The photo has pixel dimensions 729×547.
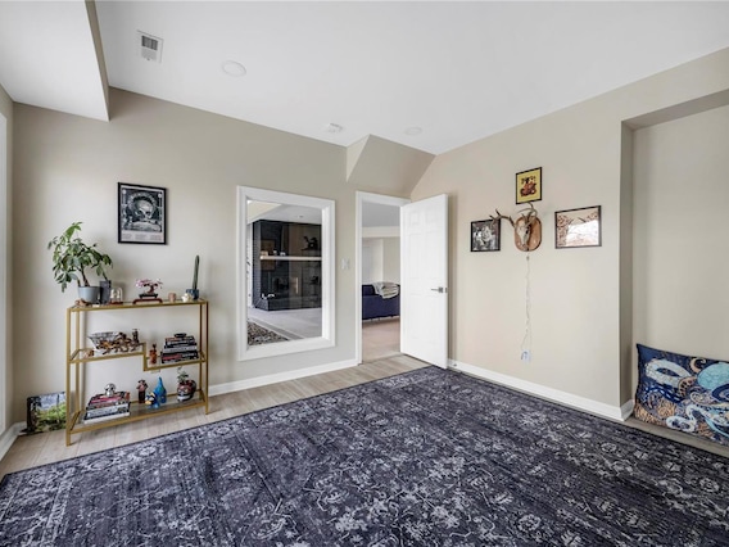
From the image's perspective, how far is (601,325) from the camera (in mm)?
2828

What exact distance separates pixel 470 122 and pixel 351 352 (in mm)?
2904

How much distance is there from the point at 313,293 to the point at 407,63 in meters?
2.92

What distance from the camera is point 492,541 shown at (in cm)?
149

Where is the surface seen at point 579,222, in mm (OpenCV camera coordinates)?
(1910, -453, 2938)

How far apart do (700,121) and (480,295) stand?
7.27ft

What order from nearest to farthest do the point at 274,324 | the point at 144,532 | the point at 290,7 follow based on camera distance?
the point at 144,532 < the point at 290,7 < the point at 274,324

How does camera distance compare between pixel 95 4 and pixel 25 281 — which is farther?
pixel 25 281

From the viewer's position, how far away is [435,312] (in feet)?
13.2

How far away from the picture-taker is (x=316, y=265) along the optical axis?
4.27 metres

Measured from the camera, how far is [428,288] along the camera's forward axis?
4.13 m

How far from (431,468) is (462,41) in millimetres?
2719

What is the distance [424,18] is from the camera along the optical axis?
1.87m

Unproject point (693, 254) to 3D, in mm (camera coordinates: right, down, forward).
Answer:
(2565, -145, 2618)

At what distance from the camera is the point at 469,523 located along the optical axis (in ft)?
5.19

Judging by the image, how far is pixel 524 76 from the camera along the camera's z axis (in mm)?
2493

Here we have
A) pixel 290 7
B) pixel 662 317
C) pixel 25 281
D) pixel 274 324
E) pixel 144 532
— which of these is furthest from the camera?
pixel 274 324

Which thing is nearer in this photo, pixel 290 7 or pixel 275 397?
pixel 290 7

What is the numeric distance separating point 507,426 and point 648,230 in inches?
81.2

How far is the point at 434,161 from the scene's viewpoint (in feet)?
13.9

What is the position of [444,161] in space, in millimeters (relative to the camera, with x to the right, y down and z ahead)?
(1007, -1431, 4097)

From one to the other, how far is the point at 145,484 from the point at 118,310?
56.2 inches

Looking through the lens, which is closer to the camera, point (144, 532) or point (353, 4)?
point (144, 532)
